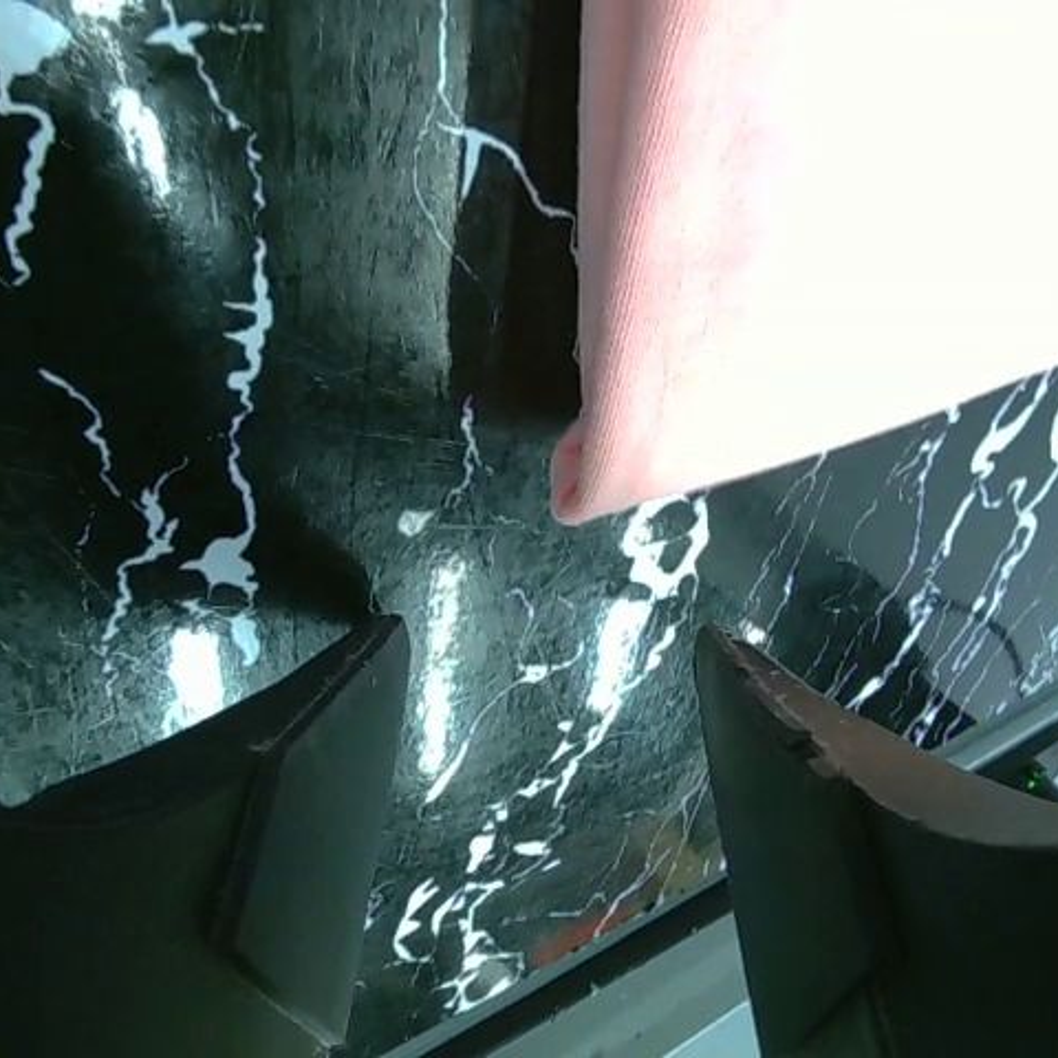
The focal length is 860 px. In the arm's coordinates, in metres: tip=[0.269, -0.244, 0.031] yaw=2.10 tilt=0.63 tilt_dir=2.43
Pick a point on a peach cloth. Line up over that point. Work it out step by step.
Peach cloth: pixel (862, 210)
Where the gripper would land: (486, 579)
Error right in the image: about 0.066 m
Error up in the image: about 0.062 m
Image right, in the arm's axes = (cos(yaw), sin(yaw)) = (cos(2.10), sin(2.10)) = (-0.505, 0.863)
Image up, in the arm's axes = (-sin(yaw), cos(yaw)) = (-0.863, -0.505)
Move = error right * image right + error up * image up = 0.066 * (-0.505, 0.863) + 0.062 * (-0.863, -0.505) = (-0.087, 0.026) m
New position = tip + move = (0.269, -0.244) + (-0.087, 0.026) = (0.182, -0.218) m
Length of the move = sqrt((-0.087)^2 + 0.026^2) = 0.091 m
Lined up before moving (within 0.02 m)? 0.091 >= 0.02, so no
